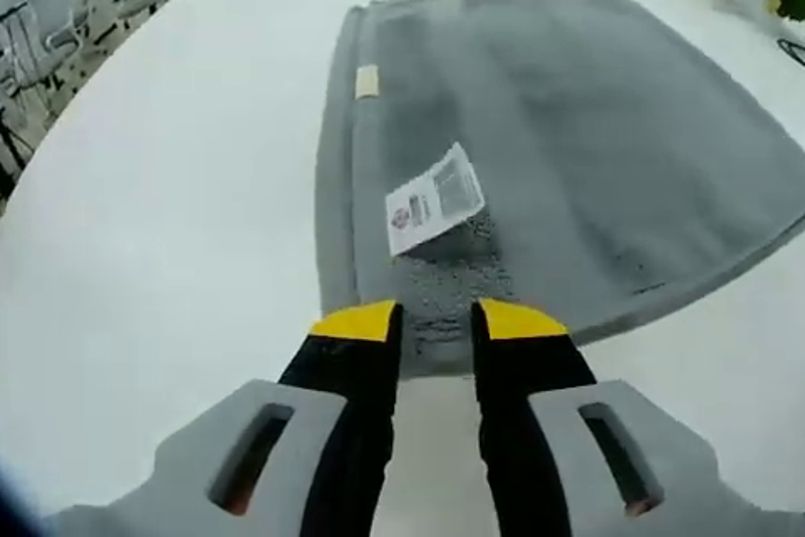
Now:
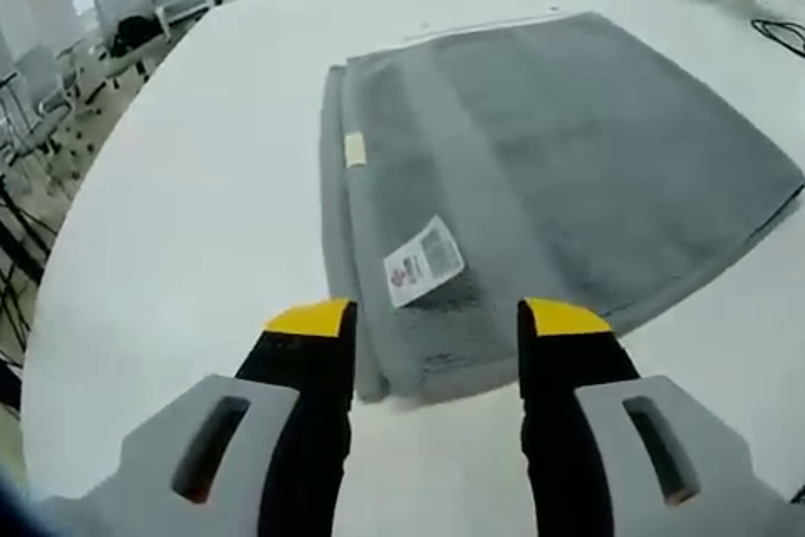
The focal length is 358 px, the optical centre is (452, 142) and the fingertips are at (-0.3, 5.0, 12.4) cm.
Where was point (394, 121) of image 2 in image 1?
[415, 63]
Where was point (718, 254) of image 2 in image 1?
[751, 246]
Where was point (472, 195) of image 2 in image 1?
[495, 145]
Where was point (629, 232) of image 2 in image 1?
[660, 208]
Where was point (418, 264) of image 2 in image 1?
[427, 203]
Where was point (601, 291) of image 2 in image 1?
[633, 266]
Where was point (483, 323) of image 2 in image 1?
[500, 285]
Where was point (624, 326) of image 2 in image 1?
[661, 307]
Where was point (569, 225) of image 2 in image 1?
[597, 191]
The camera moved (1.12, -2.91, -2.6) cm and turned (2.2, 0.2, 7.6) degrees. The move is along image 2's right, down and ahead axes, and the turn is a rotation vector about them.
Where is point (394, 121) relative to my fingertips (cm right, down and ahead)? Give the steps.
In image 1: (415, 63)
Lens distortion: small
Corrected for the turn = (415, 63) rotated by (-2.2, -0.2, -7.6) degrees = (405, 83)
Parallax in y = 83 − 121 = -38 px
Pixels from centre = 83 − 142 = -59 px
Depth = (focal length × move down − pixels from centre × move ahead) / parallax = (358 × (-2.91) − (-59) × (-2.6)) / (-38) = (-1041.78 − 153.4) / (-38) = -1195.18 / (-38) = 31.5 cm
Right of the camera = (x − centre x) × depth / focal length = (394 − 452) × 31.5 / 358 = -5.1 cm
Down from the camera = (y − centre y) × depth / focal length = (121 − 142) × 31.5 / 358 = -1.8 cm
Offset = (right, down, depth) − fingertips = (-5.1, -1.8, 31.5) − (-0.3, 5.0, 12.4) = (-4.8, -6.8, 19.1) cm
Between the fingers? no
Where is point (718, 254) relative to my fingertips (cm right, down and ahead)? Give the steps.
In image 1: (751, 246)
Lens distortion: too large to triangulate
Estimated depth ≈ 17.5 cm
Right of the camera ≈ 17.2 cm
Down from the camera ≈ 7.2 cm
Offset = (right, down, depth) − fingertips = (17.2, 7.2, 17.5) − (-0.3, 5.0, 12.4) = (17.5, 2.2, 5.1) cm
Between the fingers? no
